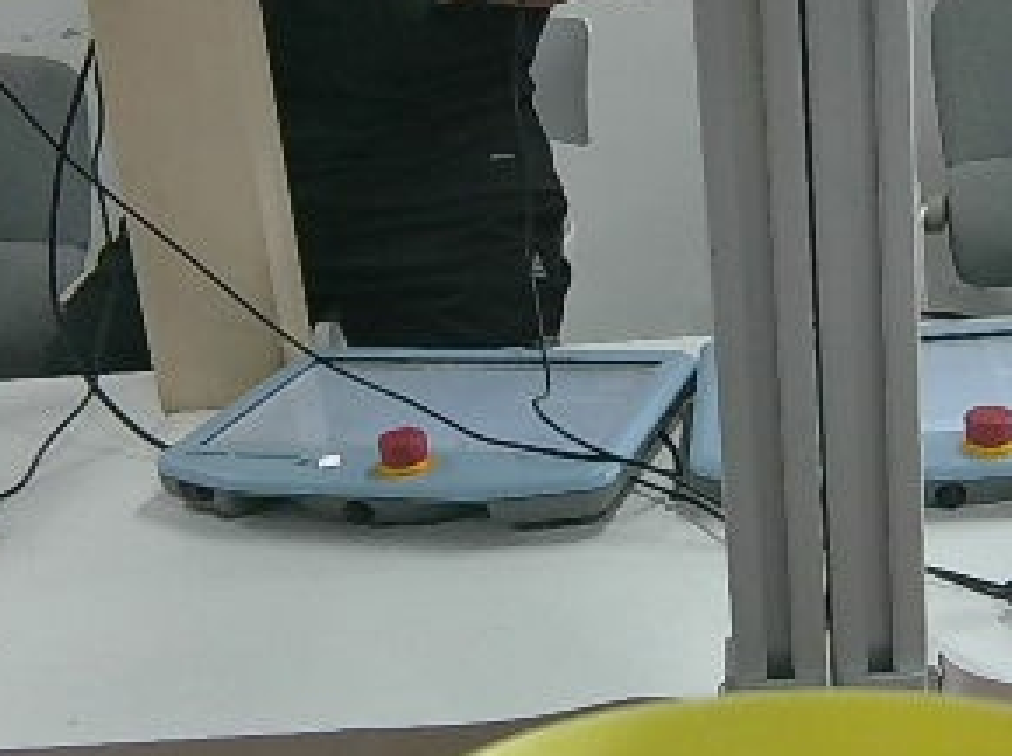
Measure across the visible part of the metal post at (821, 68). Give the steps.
Physical size ~ 6.0 cm
Opposite edges: (698, 74), (908, 64)
Size in pixels = sqrt((908 - 698)**2 + (74 - 64)**2) = 210 px
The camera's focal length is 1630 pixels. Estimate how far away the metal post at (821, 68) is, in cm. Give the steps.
Distance = focal length * physical size / size in pixels = 1630 * 6.0 / 210 = 46.6 cm
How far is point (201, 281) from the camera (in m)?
1.152
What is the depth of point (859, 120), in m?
0.469
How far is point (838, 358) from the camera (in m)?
0.489
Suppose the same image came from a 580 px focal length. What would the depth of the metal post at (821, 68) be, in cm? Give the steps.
Distance = focal length * physical size / size in pixels = 580 * 6.0 / 210 = 16.6 cm
